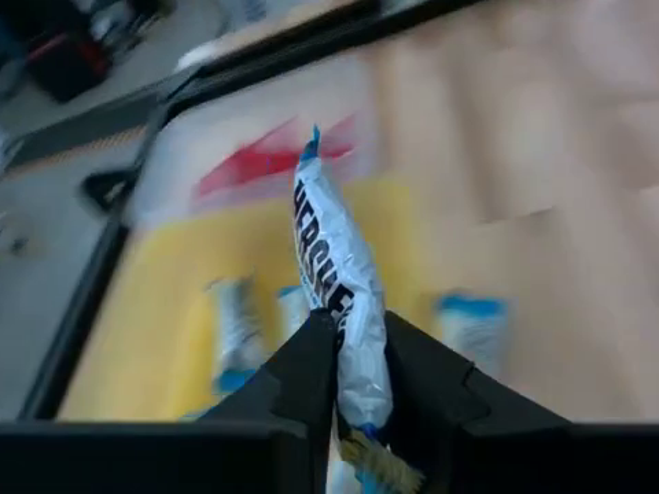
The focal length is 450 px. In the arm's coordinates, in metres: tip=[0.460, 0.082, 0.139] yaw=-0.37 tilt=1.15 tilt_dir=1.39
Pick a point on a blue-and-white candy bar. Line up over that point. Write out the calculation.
Blue-and-white candy bar: pixel (338, 297)
Spot straight below the gripper: (355, 328)
Gap right in the image ~ 0.001 m
Gap up in the image ~ 0.000 m
Image right, in the arm's axes = (cos(yaw), sin(yaw)) = (cos(-0.37), sin(-0.37)) = (0.932, -0.362)
Image up, in the arm's axes = (-sin(yaw), cos(yaw)) = (0.362, 0.932)
Move = gap right * image right + gap up * image up = 0.001 * (0.932, -0.362) + 0.000 * (0.362, 0.932) = (0.001, 0.000) m
New position = tip + move = (0.460, 0.082) + (0.001, 0.000) = (0.461, 0.082) m
Length of the move = sqrt(0.001**2 + 0.000**2) = 0.001 m
Lined up before the move (within 0.02 m)? 0.001 < 0.02, so yes
